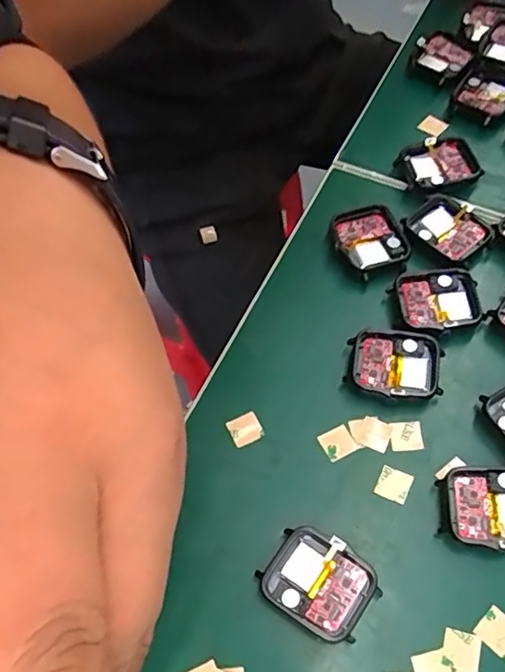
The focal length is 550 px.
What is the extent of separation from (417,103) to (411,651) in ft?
1.143

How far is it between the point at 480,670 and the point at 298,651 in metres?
0.076

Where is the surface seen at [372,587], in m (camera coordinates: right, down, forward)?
(0.052, 0.108, 0.217)

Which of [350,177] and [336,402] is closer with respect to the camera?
[336,402]

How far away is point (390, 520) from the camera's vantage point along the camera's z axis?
0.241 m

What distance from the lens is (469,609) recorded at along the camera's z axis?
0.217m

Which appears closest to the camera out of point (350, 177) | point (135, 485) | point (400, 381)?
point (135, 485)

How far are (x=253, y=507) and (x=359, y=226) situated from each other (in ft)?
0.570

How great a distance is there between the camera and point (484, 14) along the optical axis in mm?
429

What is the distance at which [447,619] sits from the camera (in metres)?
0.215

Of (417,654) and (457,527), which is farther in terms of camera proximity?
(457,527)

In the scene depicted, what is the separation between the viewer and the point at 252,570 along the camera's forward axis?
23.3 centimetres

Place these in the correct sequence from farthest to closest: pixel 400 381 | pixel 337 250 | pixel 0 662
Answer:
pixel 337 250
pixel 400 381
pixel 0 662

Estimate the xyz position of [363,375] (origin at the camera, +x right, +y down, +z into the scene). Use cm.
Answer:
(5.6, 2.2, 27.4)

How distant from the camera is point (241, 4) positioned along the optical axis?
0.557 m

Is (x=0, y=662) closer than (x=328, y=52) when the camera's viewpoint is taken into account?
Yes

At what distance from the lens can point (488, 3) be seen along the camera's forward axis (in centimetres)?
43.8

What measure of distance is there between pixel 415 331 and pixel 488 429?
0.203 feet

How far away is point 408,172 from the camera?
0.350 m

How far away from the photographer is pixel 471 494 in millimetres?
238

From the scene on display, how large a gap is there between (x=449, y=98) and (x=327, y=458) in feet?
0.869

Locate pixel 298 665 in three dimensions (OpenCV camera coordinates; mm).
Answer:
(19, 138, 208)

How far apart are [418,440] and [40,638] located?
0.211 m
